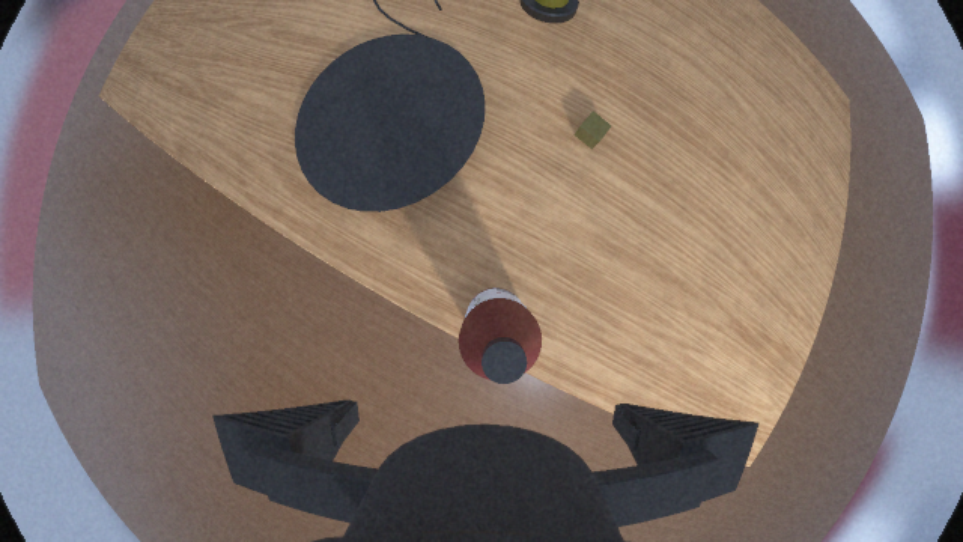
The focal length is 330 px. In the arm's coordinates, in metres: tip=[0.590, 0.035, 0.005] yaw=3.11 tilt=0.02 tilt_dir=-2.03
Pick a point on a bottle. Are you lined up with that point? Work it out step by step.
Bottle: pixel (497, 324)
Spot straight below the gripper: (485, 355)
Offset right in the picture ≈ 0.009 m
Offset up in the picture ≈ 0.015 m
Picture right, in the arm's axes = (cos(yaw), sin(yaw)) = (cos(3.11), sin(3.11)) = (-1.000, 0.032)
Picture up, in the arm's axes = (-sin(yaw), cos(yaw)) = (-0.032, -1.000)
Move = offset right × picture right + offset up × picture up = 0.009 × (-1.000, 0.032) + 0.015 × (-0.032, -1.000) = (-0.009, -0.015) m
Goal = tip + move = (0.590, 0.035) + (-0.009, -0.015) = (0.581, 0.020) m
Distance to move = √((-0.009)² + (-0.015)²) = 0.017 m
Lined up (within 0.02 m)? 0.017 < 0.02, so yes
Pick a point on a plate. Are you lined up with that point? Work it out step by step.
Plate: pixel (388, 122)
Spot straight below the gripper: (485, 355)
Offset right in the picture ≈ -0.130 m
Offset up in the picture ≈ 0.244 m
Picture right, in the arm's axes = (cos(yaw), sin(yaw)) = (cos(3.11), sin(3.11)) = (-1.000, 0.032)
Picture up, in the arm's axes = (-sin(yaw), cos(yaw)) = (-0.032, -1.000)
Move = offset right × picture right + offset up × picture up = -0.130 × (-1.000, 0.032) + 0.244 × (-0.032, -1.000) = (0.122, -0.248) m
Goal = tip + move = (0.590, 0.035) + (0.122, -0.248) = (0.712, -0.213) m
Distance to move = √(0.122² + (-0.248)²) = 0.276 m
Lined up (within 0.02 m)? 0.276 ≥ 0.02, so no
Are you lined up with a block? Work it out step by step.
Block: pixel (592, 130)
Spot straight below the gripper: (485, 355)
Offset right in the picture ≈ 0.129 m
Offset up in the picture ≈ 0.225 m
Picture right, in the arm's axes = (cos(yaw), sin(yaw)) = (cos(3.11), sin(3.11)) = (-1.000, 0.032)
Picture up, in the arm's axes = (-sin(yaw), cos(yaw)) = (-0.032, -1.000)
Move = offset right × picture right + offset up × picture up = 0.129 × (-1.000, 0.032) + 0.225 × (-0.032, -1.000) = (-0.136, -0.221) m
Goal = tip + move = (0.590, 0.035) + (-0.136, -0.221) = (0.454, -0.186) m
Distance to move = √((-0.136)² + (-0.221)²) = 0.259 m
Lined up (within 0.02 m)? 0.259 ≥ 0.02, so no
